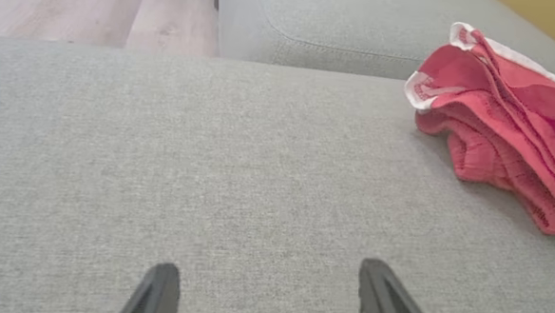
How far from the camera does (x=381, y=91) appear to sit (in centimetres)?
41.0

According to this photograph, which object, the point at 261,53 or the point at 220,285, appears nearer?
the point at 220,285

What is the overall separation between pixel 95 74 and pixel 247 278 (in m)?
0.23

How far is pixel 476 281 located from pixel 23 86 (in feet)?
1.01

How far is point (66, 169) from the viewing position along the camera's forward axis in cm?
24.4

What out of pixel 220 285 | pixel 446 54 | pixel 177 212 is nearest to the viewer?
pixel 220 285

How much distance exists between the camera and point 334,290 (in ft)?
0.67

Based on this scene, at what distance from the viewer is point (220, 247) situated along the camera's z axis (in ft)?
0.70

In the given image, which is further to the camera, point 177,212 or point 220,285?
point 177,212

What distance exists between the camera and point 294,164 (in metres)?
0.28

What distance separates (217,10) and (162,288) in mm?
1867

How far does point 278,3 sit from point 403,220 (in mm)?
566

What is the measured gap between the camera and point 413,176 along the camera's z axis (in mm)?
291

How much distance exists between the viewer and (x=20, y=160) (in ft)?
0.81

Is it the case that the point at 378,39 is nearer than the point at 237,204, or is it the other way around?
the point at 237,204

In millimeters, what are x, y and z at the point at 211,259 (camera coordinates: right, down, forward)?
(-30, 46, 207)

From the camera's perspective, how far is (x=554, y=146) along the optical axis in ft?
0.89

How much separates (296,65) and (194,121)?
37.7 cm

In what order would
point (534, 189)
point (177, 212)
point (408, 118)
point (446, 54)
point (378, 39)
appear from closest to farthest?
1. point (177, 212)
2. point (534, 189)
3. point (446, 54)
4. point (408, 118)
5. point (378, 39)

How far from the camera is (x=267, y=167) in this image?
274 millimetres

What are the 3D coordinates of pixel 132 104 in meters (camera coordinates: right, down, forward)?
(-0.097, -0.034, 0.318)

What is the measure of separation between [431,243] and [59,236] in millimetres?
183

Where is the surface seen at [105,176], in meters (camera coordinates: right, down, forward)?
(-0.091, 0.011, 0.245)
